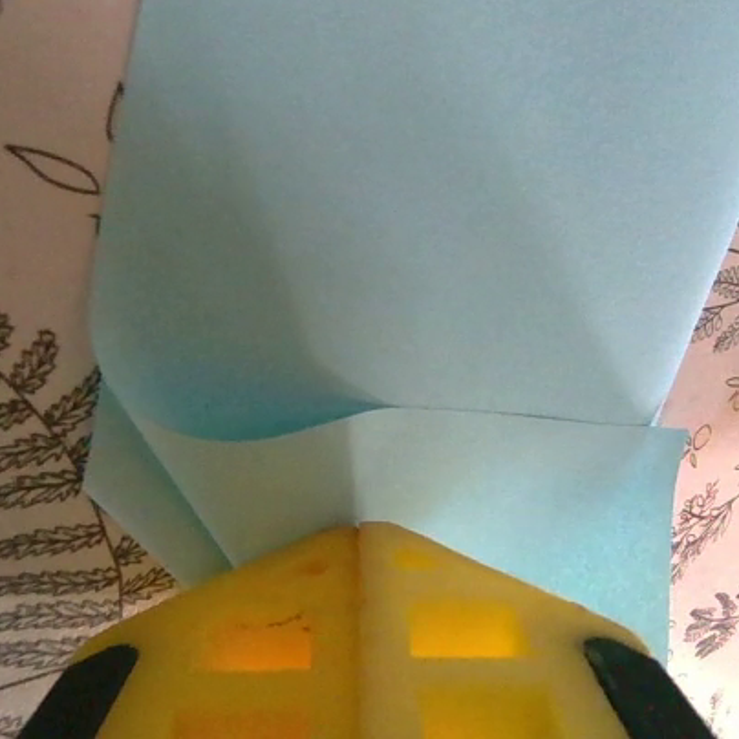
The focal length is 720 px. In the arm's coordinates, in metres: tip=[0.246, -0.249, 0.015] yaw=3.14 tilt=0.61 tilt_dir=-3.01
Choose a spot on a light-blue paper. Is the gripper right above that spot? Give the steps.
Light-blue paper: at (452, 107)
Spot straight below the gripper: (354, 556)
Offset right in the image ≈ 0.013 m
Offset up in the image ≈ 0.057 m
Image right, in the arm's axes = (cos(yaw), sin(yaw)) = (cos(3.14), sin(3.14)) = (-1.000, 0.002)
Image up, in the arm's axes = (-sin(yaw), cos(yaw)) = (-0.002, -1.000)
Move = offset right * image right + offset up * image up = 0.013 * (-1.000, 0.002) + 0.057 * (-0.002, -1.000) = (-0.013, -0.057) m
Target = tip + move = (0.246, -0.249) + (-0.013, -0.057) = (0.233, -0.306) m
Distance to move = sqrt((-0.013)^2 + (-0.057)^2) = 0.058 m
Lined up (within 0.02 m)? 0.058 >= 0.02, so no
